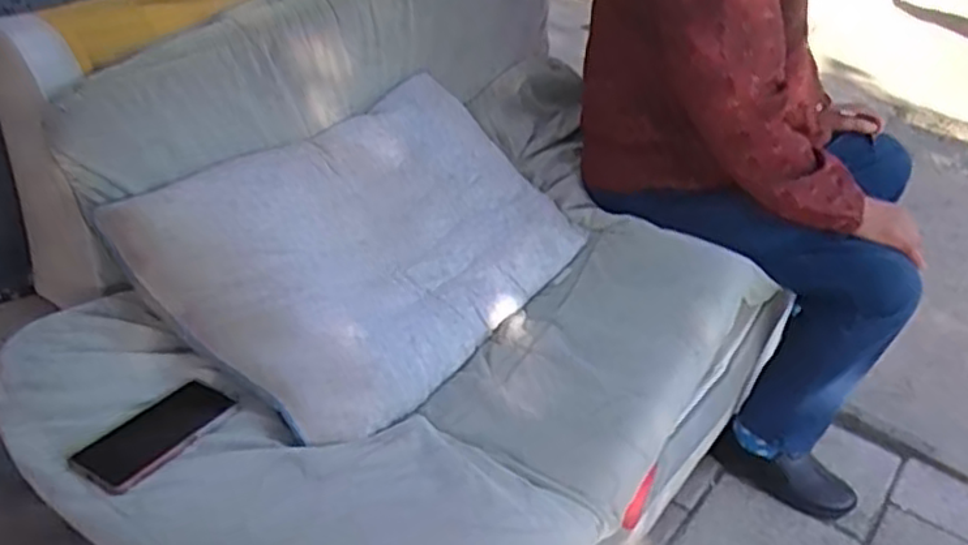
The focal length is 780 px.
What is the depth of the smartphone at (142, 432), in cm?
82.6
